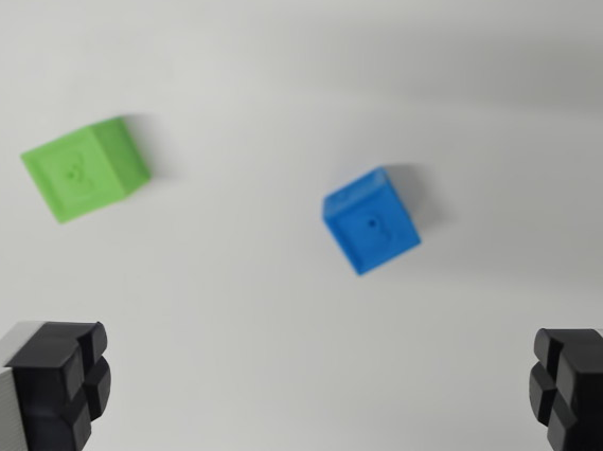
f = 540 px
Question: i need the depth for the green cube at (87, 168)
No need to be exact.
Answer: Approx. 38cm.

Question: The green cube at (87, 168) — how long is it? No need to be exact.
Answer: Approx. 8cm.

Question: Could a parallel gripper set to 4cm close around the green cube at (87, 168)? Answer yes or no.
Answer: No.

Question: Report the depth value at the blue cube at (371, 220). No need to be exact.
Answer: Approx. 39cm.

